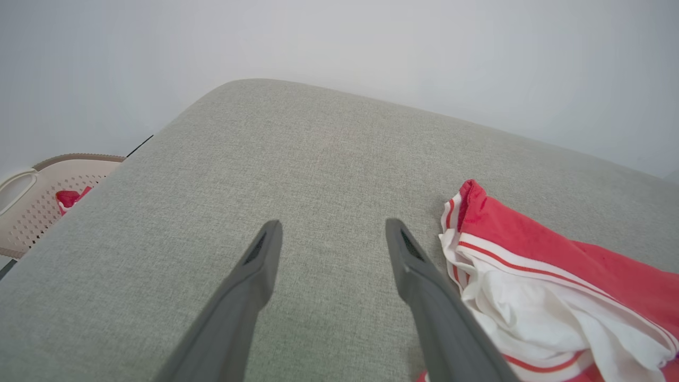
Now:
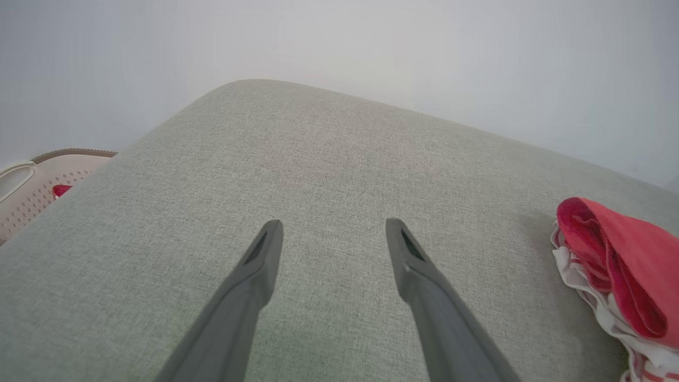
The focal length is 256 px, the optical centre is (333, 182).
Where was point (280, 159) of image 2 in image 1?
[277, 170]
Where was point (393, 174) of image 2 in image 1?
[390, 183]
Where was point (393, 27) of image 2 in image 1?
[390, 19]
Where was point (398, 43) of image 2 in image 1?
[395, 36]
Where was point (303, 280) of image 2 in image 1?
[302, 298]
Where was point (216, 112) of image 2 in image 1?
[212, 120]
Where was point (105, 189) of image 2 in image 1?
[106, 210]
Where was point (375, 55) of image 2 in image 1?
[373, 49]
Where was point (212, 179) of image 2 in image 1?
[211, 195]
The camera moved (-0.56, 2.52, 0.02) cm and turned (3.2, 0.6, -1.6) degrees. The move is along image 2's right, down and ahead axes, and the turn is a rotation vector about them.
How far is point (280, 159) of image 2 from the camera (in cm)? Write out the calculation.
Match in image 1: (277, 170)
Lens distortion: small
Corrected for the turn = (277, 170) rotated by (-3.2, -0.6, 1.6) degrees = (274, 183)
Parallax in y = 183 − 159 = 24 px
Pixels from centre = 183 − 182 = 1 px
Depth = (focal length × move down − pixels from centre × move ahead) ÷ parallax = (256 × 2.52 − 1 × 0.02) ÷ 24 = (645.12 − 0.02) ÷ 24 = 645.1 ÷ 24 = 26.9 cm
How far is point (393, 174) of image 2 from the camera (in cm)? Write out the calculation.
Match in image 1: (390, 183)
Lens distortion: small
Corrected for the turn = (390, 183) rotated by (-3.2, -0.6, 1.6) degrees = (387, 199)
Parallax in y = 199 − 174 = 25 px
Pixels from centre = 199 − 182 = 17 px
Depth = (focal length × move down − pixels from centre × move ahead) ÷ parallax = (256 × 2.52 − 17 × 0.02) ÷ 25 = (645.12 − 0.34) ÷ 25 = 644.78 ÷ 25 = 25.8 cm
